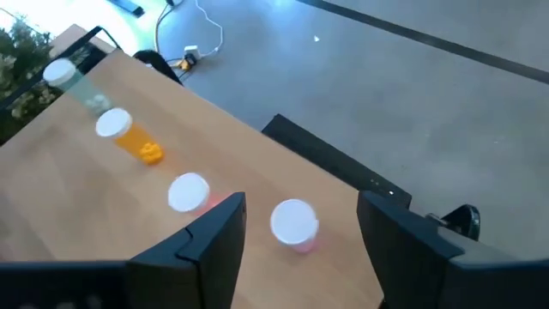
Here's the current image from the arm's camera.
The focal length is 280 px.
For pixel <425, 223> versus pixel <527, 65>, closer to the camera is pixel <425, 223>.
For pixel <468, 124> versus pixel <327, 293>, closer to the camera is pixel <327, 293>.
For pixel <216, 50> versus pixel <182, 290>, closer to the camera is pixel <182, 290>.
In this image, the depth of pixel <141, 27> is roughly 2.0 meters.
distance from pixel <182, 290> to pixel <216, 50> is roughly 1.9 meters
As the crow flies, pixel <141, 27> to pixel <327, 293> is 2.3 meters.
